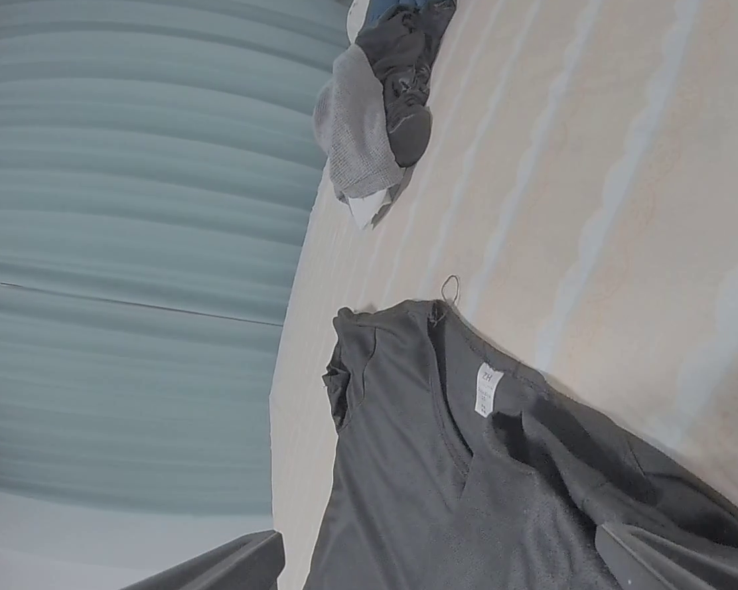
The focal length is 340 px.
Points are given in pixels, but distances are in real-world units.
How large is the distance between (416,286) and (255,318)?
157.9 centimetres

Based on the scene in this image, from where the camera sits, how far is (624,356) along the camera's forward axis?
117mm

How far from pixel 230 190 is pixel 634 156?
162.7 centimetres

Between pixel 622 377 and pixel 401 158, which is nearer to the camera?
pixel 622 377

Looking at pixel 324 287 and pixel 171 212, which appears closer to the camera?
pixel 324 287

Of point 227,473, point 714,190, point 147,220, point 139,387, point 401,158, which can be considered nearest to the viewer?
point 714,190

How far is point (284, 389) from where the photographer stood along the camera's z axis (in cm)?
115.2

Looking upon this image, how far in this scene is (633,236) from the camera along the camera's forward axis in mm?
124

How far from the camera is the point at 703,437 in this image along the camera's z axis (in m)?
0.075

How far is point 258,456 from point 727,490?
2491mm

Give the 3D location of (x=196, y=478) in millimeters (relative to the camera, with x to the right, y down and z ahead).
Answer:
(-1238, 1186, 2065)

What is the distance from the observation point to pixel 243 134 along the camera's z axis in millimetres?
1452

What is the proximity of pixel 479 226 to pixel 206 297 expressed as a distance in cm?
167.6

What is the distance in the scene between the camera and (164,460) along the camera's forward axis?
6.363 ft

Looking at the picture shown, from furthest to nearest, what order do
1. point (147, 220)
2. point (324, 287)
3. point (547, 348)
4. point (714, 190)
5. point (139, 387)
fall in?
point (139, 387) → point (147, 220) → point (324, 287) → point (547, 348) → point (714, 190)

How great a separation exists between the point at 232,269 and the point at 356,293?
1.314 m

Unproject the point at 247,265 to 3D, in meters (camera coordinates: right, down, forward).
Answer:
(-0.584, -0.149, 1.663)

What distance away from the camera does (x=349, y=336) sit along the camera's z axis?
16.38 inches

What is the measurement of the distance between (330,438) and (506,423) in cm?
39.0

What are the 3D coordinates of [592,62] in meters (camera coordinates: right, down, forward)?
(0.126, -0.150, 0.167)

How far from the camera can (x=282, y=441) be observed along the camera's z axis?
3.398 feet

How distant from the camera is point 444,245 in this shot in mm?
293

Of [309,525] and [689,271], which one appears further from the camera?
[309,525]
